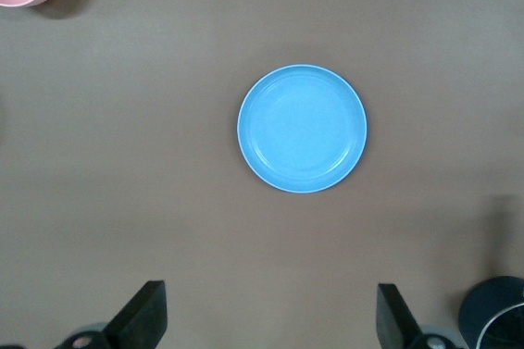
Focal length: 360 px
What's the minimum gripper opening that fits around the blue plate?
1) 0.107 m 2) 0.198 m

2

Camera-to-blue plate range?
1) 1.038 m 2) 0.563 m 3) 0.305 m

2

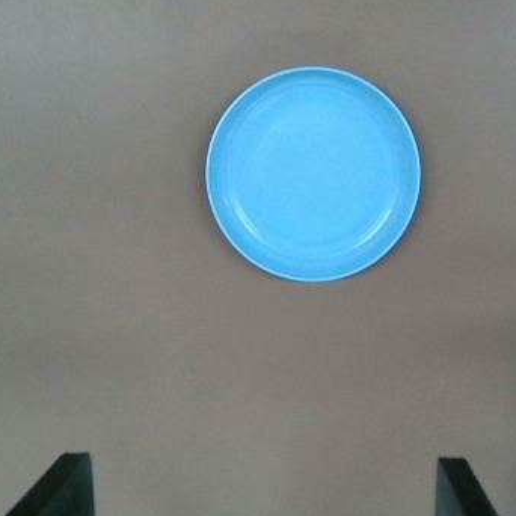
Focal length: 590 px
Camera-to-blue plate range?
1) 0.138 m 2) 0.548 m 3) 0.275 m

2

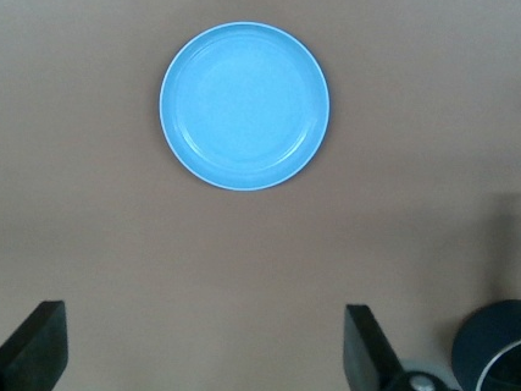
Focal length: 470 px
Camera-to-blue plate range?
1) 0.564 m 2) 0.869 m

1

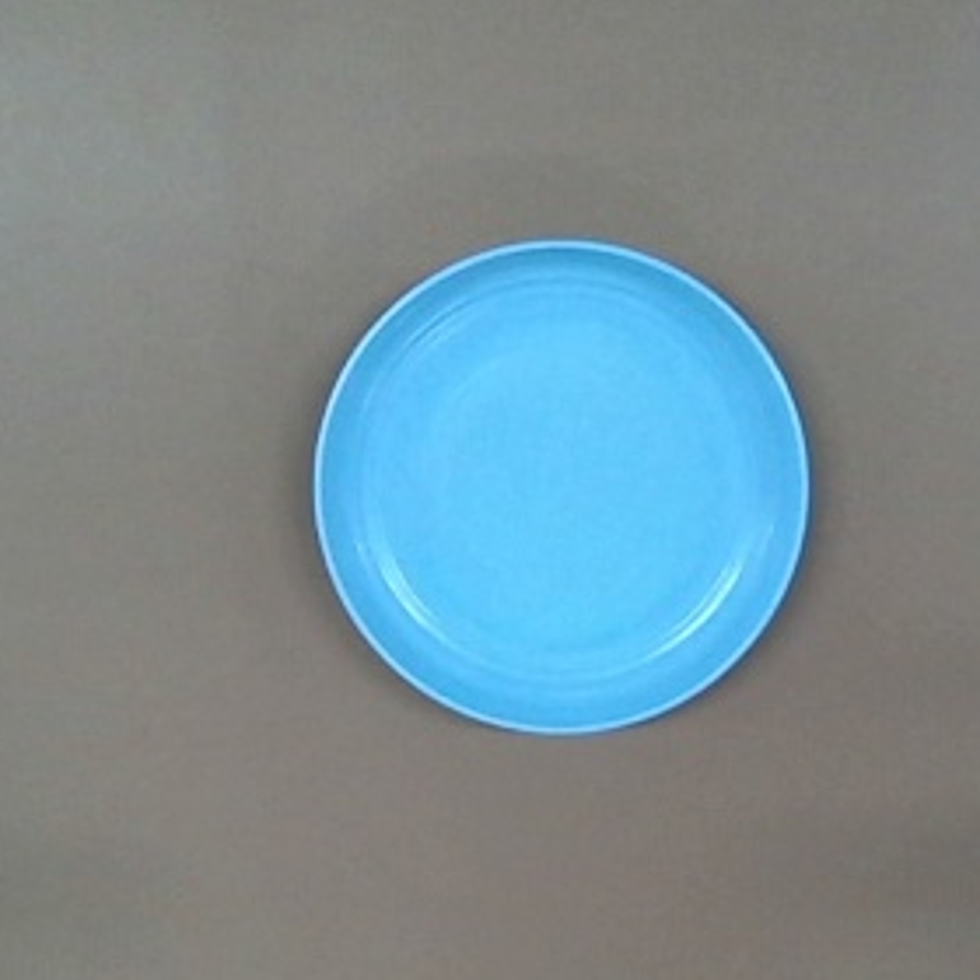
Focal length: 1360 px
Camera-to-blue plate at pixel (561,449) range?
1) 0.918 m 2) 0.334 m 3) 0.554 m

3

